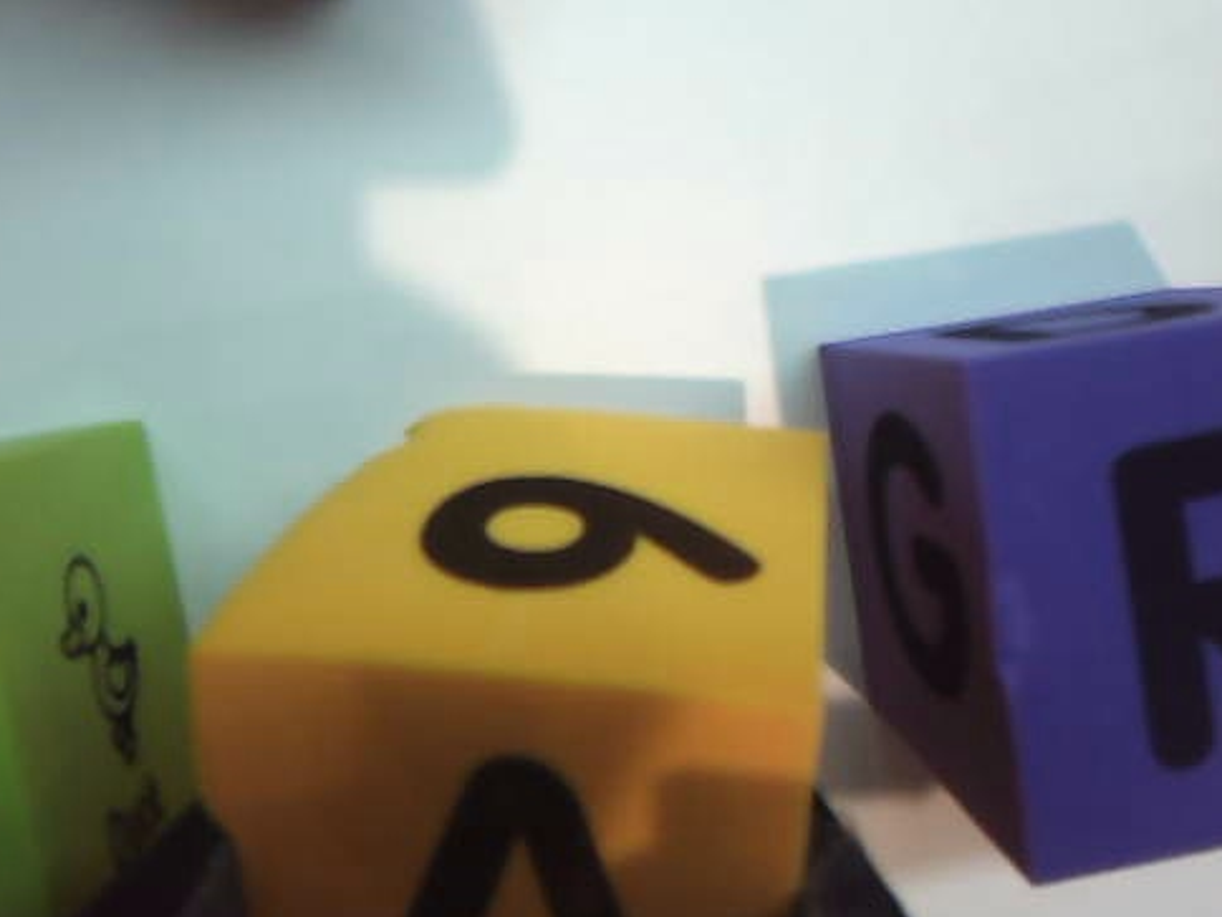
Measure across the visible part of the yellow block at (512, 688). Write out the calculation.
Real size ≈ 4.6 cm
Edges: (195, 688), (819, 688)
Size in the image = 819 - 195 = 624 px
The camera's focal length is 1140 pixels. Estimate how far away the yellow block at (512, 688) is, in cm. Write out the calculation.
Depth = focal length × real size / size in the image = 1140 × 4.6 / 624 = 8.4 cm
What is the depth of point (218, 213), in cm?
14.6
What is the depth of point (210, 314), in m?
0.146
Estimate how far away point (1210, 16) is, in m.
0.158
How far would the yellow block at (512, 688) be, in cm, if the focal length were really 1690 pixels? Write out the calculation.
Depth = focal length × real size / size in the image = 1690 × 4.6 / 624 = 12.5 cm
